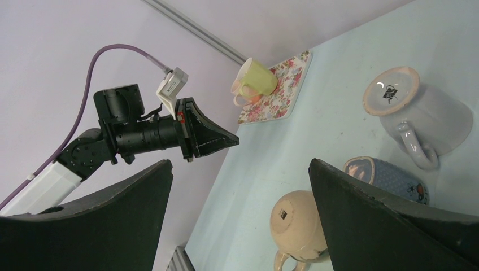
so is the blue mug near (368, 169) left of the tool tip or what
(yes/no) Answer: no
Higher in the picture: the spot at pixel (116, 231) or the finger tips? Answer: the finger tips
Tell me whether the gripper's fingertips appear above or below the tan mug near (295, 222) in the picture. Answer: above
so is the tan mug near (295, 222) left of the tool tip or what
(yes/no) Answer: no
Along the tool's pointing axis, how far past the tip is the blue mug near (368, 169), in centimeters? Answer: 5.9 cm
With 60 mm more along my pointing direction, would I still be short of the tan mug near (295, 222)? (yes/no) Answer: no
